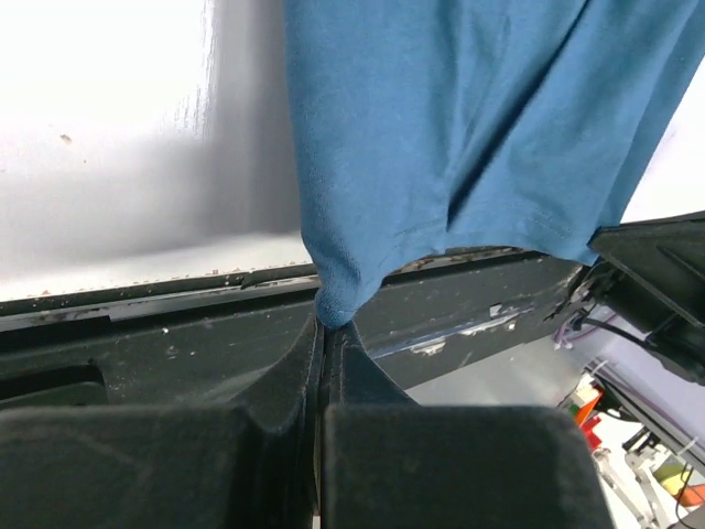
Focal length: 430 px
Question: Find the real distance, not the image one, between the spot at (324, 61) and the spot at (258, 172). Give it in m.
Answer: approx 0.043 m

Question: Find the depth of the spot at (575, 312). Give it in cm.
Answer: The depth is 47.9 cm.

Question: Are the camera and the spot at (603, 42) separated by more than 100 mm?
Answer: yes

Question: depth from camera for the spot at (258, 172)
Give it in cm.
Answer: 15.0 cm, roughly.

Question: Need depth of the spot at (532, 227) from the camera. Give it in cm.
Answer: The depth is 25.8 cm.

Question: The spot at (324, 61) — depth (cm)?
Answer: Roughly 12.8 cm.

